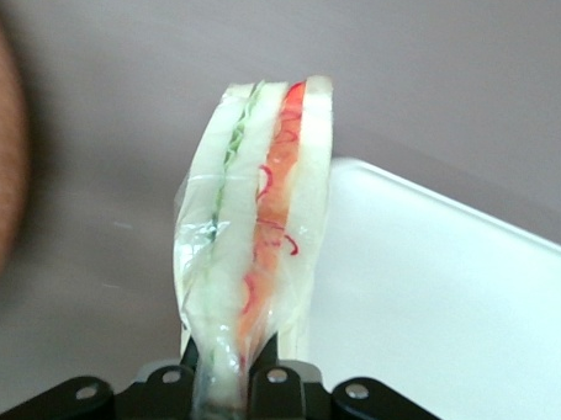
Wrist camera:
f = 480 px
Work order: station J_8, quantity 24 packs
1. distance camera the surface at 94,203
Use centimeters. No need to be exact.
Depth: 31 centimeters.
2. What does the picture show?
A black gripper holds a sandwich in clear wrapping, with a white tray-like object to the right on a grey surface.
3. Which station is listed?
J_8
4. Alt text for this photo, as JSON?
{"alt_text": "A wrapped sandwich held by a black gripper above a grey surface, beside a white tray"}
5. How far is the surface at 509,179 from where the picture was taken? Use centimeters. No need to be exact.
About 31 centimeters.
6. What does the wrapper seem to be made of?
Clear plastic film
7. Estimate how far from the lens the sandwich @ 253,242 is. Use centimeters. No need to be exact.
That's 14 centimeters.
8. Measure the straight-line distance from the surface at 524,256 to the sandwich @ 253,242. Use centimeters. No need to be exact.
They're about 25 centimeters apart.
